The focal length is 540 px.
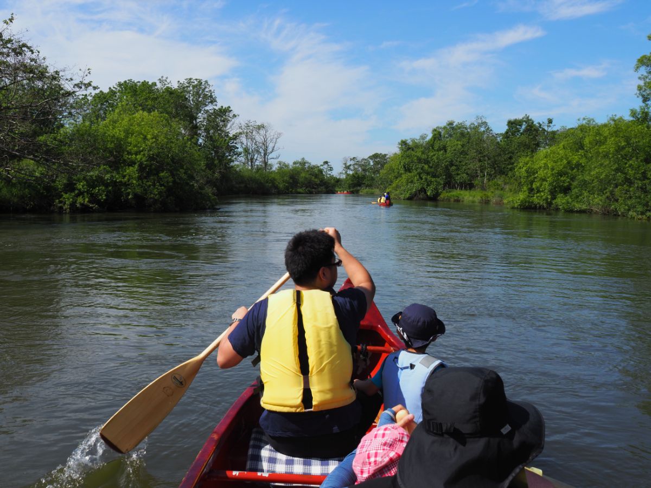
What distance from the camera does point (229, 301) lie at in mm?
8586

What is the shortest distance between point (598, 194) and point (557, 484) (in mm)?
35284

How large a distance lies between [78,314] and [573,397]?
6281 millimetres

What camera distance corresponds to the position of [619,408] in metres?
4.86

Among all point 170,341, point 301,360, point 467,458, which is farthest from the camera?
point 170,341

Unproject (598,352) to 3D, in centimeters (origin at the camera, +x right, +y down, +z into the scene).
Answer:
(318, 127, 633)

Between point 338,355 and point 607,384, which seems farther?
point 607,384

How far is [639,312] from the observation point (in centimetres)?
823

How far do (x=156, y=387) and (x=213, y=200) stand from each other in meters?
32.7

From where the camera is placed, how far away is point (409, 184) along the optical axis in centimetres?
6003

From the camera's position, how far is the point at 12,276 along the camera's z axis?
1011 centimetres

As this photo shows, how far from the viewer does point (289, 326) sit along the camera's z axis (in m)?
2.34

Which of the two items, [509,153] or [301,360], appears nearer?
[301,360]

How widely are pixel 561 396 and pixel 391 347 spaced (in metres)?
1.75

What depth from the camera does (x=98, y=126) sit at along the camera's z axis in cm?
3020

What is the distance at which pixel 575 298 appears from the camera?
29.6ft

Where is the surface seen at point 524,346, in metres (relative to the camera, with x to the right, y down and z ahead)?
(2.37, 1.22, 6.47)

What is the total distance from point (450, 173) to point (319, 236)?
60.4 m

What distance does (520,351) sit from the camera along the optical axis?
6285mm

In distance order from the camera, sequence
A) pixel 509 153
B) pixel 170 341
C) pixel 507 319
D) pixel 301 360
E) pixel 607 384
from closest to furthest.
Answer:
pixel 301 360
pixel 607 384
pixel 170 341
pixel 507 319
pixel 509 153

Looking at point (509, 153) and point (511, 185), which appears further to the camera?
point (509, 153)

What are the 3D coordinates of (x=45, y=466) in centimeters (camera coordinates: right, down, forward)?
(-195, 155, 378)

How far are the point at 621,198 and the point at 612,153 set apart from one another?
9.04 ft
